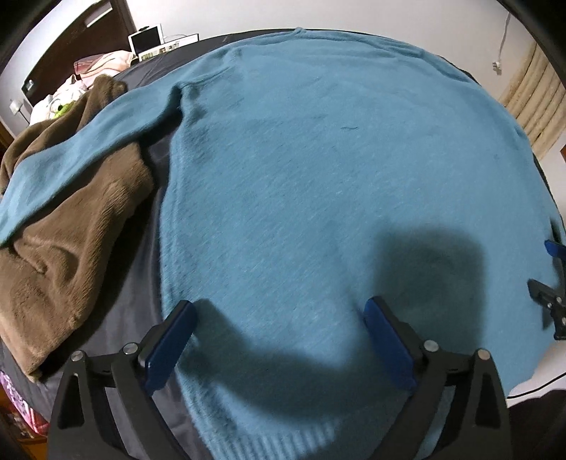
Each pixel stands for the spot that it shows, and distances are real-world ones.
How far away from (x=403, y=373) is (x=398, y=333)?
19 mm

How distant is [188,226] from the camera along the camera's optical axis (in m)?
0.129

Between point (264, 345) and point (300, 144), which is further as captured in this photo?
point (300, 144)

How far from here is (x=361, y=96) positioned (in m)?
0.175

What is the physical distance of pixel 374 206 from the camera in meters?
0.137

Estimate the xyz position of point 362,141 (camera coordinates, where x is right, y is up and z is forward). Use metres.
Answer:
(0.063, 0.080, 0.153)

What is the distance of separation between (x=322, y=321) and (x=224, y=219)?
84mm

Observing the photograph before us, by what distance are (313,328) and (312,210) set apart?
0.071 meters

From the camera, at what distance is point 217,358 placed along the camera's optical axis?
0.108m

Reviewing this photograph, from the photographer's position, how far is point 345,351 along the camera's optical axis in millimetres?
109

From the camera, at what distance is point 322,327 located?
11.4cm

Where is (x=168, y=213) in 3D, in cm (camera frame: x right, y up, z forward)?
(-7.5, 1.9, 13.0)

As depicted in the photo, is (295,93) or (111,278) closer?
(111,278)

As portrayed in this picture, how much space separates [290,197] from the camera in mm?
138

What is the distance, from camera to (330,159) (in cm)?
14.8

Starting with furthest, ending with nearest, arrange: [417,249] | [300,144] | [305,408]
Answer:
[300,144] > [417,249] > [305,408]

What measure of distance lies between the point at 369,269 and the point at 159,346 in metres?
0.118
